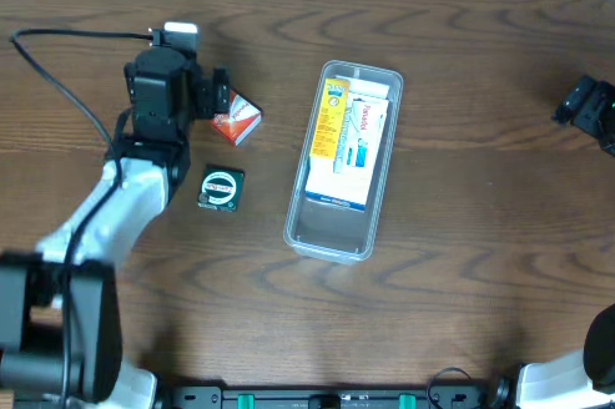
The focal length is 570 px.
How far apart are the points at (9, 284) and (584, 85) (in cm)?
68.9
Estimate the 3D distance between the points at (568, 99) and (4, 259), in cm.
66.7
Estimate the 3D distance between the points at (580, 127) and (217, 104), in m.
0.476
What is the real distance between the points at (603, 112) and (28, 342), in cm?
67.0
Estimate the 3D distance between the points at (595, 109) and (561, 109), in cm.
4.2
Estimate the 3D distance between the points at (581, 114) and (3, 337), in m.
0.674
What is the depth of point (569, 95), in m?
0.729
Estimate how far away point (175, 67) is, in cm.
64.3
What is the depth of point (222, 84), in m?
0.792
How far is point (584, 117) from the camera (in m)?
0.705
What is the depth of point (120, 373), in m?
0.587
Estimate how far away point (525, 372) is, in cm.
67.7
